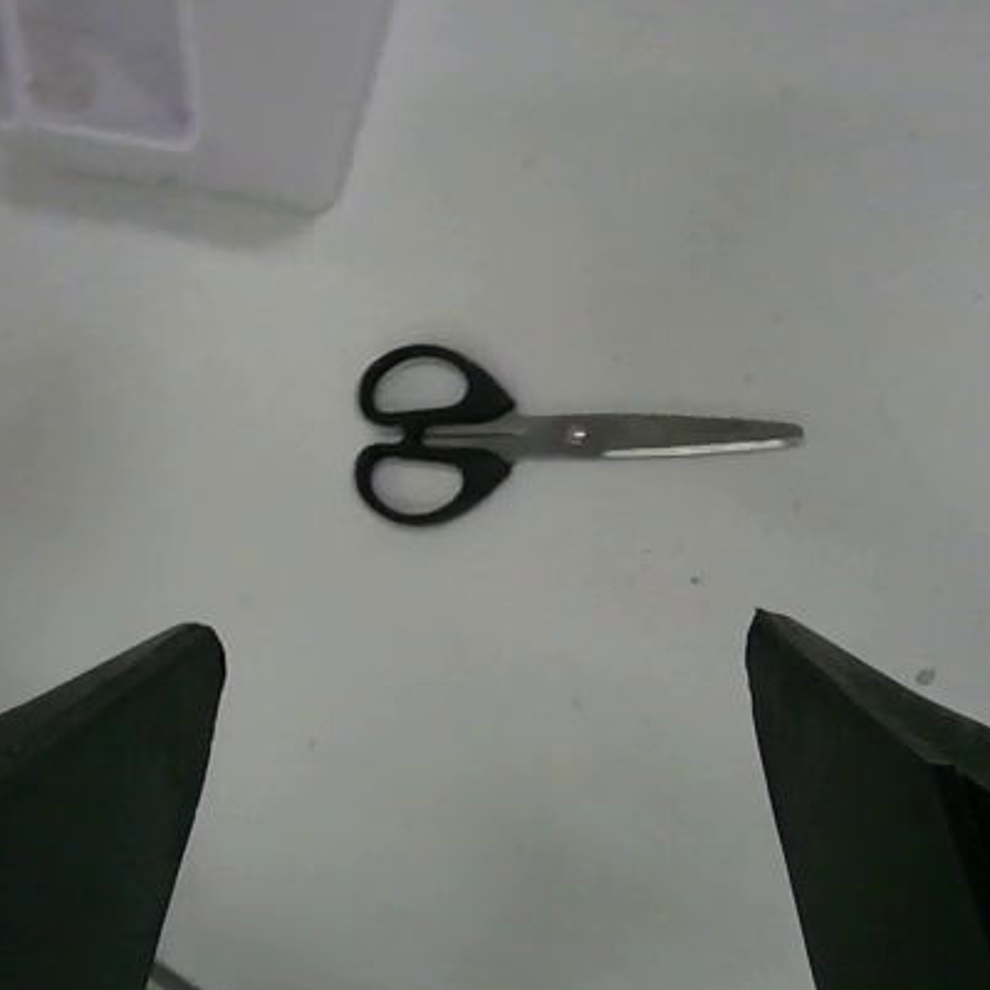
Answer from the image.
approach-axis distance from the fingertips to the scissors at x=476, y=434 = 15 cm
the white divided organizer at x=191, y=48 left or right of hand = Left
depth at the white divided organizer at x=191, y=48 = 30 cm
